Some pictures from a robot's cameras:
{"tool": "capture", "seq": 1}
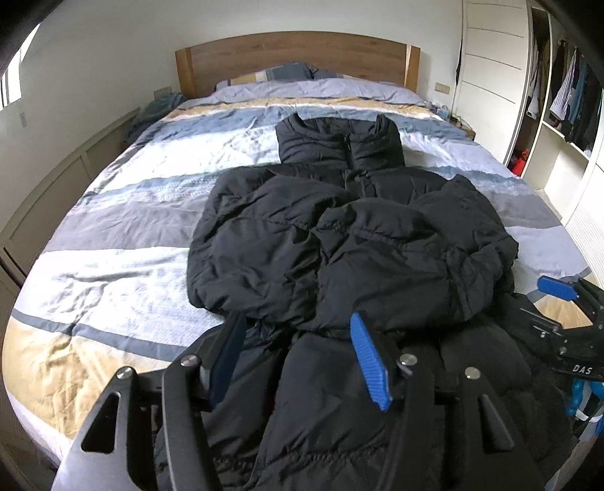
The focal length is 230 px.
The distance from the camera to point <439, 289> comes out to 19 centimetres.
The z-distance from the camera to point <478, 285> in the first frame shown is 19 centimetres.
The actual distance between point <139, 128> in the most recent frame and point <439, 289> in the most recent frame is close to 184 centimetres.
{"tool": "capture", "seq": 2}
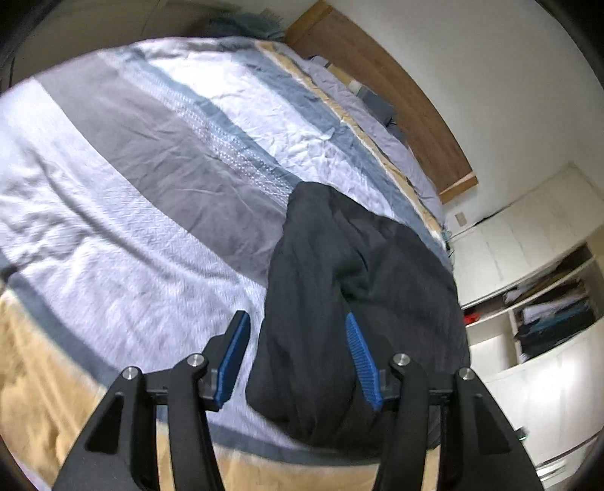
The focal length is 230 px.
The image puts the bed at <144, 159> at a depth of 24 centimetres.
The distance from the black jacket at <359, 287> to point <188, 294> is 17 centimetres.
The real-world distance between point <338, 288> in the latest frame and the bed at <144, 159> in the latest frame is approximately 28 centimetres.
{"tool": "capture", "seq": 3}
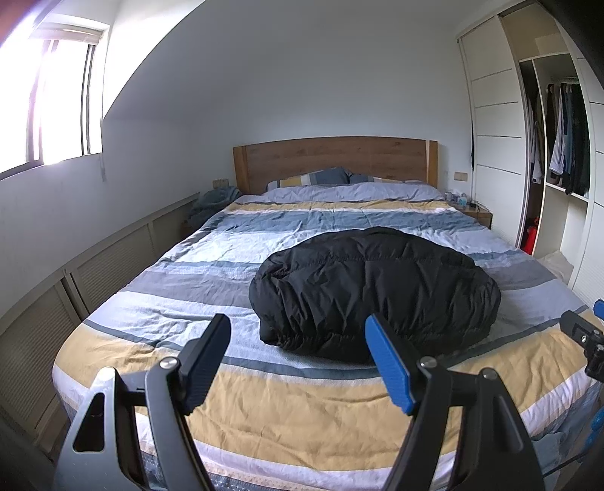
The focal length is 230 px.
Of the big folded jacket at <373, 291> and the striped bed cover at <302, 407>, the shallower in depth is the striped bed cover.
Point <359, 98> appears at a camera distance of 164 centimetres.
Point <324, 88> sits 164 centimetres from the camera.
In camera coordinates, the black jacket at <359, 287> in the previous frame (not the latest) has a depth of 21 centimetres.
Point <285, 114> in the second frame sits 56 centimetres from the camera.
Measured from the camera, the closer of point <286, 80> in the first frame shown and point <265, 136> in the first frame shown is point <265, 136> in the first frame shown.
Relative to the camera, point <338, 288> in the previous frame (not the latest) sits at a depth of 19 centimetres.
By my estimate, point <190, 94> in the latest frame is 166 centimetres from the camera.
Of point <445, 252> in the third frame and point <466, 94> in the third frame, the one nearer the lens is point <445, 252> in the third frame.
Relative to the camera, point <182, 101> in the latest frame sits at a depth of 163 centimetres.
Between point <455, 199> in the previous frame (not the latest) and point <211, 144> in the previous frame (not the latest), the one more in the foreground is point <211, 144> in the previous frame (not the latest).
